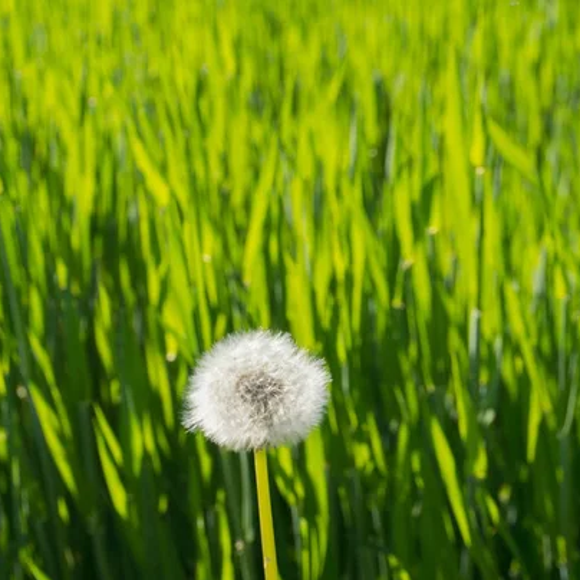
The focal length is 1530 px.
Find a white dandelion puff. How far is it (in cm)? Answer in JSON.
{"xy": [256, 392], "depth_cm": 46.4}
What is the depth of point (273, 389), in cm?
46.5
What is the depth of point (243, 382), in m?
0.467
